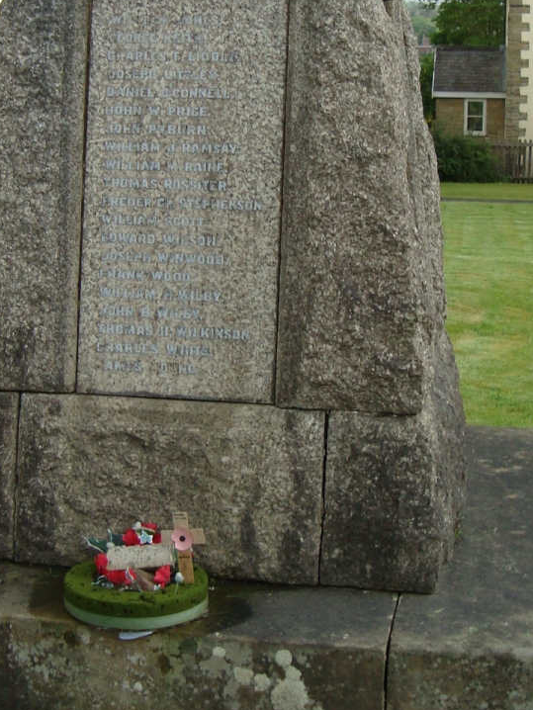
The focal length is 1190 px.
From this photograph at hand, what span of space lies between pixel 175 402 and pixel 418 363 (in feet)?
2.01

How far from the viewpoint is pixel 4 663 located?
2.68 meters

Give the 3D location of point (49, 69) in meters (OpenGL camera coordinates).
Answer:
(-0.55, 0.72, -2.95)

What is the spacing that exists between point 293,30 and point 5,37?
2.46ft

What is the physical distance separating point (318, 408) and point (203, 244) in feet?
1.64

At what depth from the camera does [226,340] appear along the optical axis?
9.80ft

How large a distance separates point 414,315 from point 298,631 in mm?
786

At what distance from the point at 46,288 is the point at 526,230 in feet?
53.0

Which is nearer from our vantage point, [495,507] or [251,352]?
[251,352]

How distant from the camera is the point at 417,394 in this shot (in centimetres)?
289

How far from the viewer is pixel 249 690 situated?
2.62 m

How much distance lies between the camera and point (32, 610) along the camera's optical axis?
2724 millimetres

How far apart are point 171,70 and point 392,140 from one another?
585mm

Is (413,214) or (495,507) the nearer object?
(413,214)

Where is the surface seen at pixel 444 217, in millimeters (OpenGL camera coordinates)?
(3126, 2442, -21050)

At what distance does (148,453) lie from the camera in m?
2.98

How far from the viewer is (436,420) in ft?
10.2

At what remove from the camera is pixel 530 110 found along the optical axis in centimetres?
3259

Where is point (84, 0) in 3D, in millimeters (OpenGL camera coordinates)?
(-461, 899, -2942)

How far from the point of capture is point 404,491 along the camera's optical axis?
114 inches
